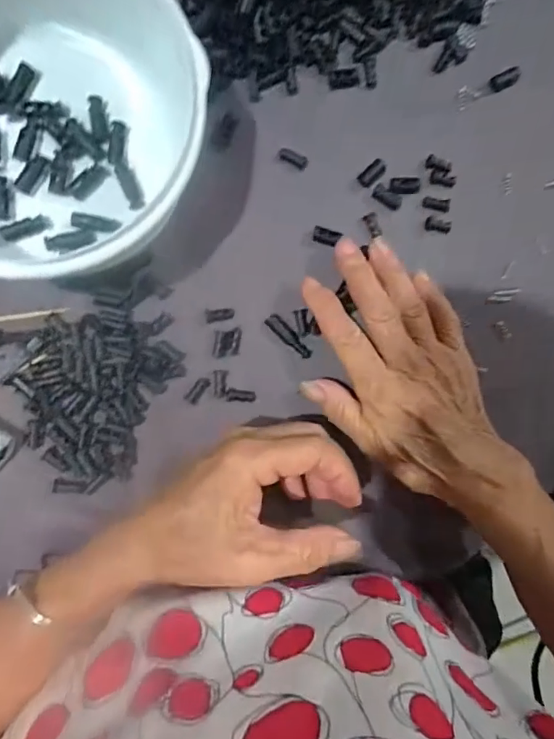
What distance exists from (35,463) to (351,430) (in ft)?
0.613

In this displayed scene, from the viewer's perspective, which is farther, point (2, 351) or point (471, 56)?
point (471, 56)

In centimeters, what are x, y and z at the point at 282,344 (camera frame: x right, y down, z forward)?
(0.4, -1.6, 30.7)

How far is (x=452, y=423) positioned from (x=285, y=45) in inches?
9.76

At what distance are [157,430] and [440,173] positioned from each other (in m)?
0.245

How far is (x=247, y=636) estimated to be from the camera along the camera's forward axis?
23.9 centimetres

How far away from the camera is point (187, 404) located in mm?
297

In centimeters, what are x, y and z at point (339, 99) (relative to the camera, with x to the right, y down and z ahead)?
(4.0, -17.2, 30.9)

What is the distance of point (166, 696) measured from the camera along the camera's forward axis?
20.6 centimetres

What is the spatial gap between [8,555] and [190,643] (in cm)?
12.9

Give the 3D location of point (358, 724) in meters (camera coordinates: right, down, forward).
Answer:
(0.031, 0.135, 0.184)

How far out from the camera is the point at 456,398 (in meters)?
0.285

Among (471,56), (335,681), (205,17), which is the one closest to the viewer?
(335,681)

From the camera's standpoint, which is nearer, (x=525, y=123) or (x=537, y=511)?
(x=537, y=511)

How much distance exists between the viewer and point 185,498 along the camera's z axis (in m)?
0.235

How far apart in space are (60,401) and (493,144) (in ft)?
1.054

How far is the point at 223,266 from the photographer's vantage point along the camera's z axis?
29.8 cm

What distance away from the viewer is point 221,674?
0.219m

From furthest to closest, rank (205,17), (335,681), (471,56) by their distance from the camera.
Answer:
(471,56) → (205,17) → (335,681)

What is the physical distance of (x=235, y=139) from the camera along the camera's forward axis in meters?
0.300

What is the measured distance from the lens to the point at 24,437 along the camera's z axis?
0.284 metres

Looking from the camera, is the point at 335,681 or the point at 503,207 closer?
the point at 335,681

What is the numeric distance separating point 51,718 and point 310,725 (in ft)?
0.396
